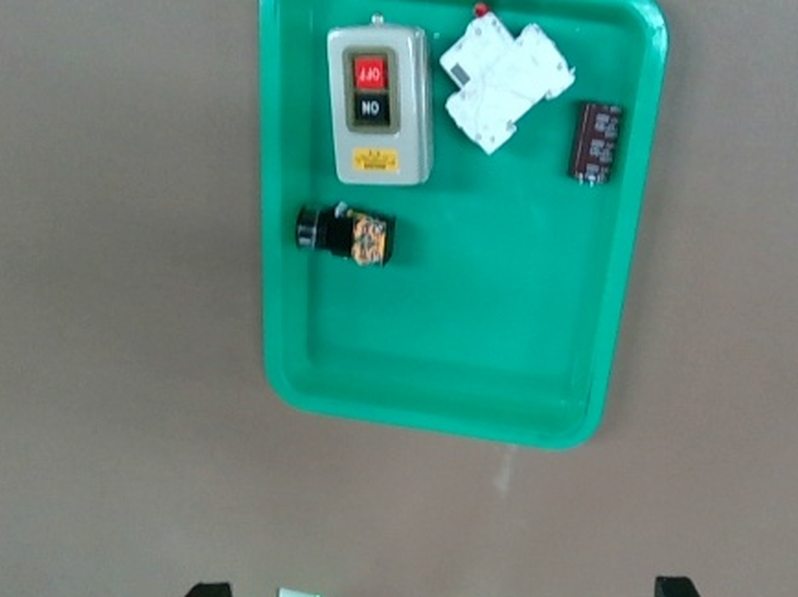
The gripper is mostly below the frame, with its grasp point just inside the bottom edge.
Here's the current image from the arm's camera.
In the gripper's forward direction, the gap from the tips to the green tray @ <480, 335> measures 39 centimeters.
